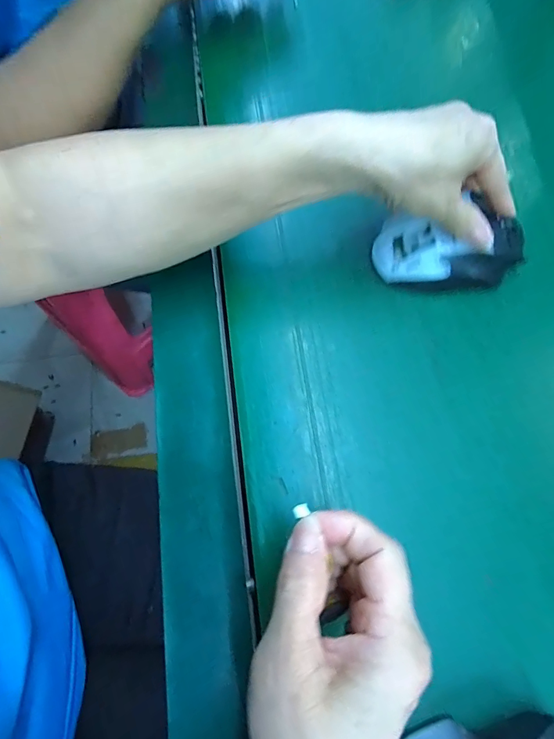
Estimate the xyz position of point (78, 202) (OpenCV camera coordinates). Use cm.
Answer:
(-10.7, -9.0, 21.4)

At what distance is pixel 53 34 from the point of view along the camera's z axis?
12.96 inches

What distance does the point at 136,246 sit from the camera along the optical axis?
9.34 inches

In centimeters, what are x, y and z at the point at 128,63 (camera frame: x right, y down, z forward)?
(-13.5, -27.8, 35.9)

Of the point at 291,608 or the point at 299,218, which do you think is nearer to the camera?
the point at 291,608

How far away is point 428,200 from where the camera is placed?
243mm

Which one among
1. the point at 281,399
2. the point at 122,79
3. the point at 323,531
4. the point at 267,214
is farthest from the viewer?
the point at 122,79

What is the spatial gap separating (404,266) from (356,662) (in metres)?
0.25

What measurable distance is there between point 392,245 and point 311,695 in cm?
28.4

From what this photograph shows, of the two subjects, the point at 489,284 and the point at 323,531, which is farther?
the point at 489,284

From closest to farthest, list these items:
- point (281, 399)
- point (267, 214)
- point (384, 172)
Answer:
point (384, 172)
point (267, 214)
point (281, 399)

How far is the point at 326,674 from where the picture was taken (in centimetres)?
15.1

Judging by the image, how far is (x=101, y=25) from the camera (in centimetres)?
32.8

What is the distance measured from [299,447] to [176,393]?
0.308 ft

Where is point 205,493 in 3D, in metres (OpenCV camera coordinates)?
(-0.045, 0.078, 0.249)

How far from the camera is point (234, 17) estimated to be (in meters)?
0.45

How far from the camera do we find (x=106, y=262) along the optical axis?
0.786 ft

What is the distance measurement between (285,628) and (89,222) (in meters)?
0.22

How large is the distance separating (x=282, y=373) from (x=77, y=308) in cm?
61.3

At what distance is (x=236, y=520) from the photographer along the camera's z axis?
0.25 metres

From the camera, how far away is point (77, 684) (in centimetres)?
31.9

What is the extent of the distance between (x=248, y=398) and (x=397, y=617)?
0.16 meters
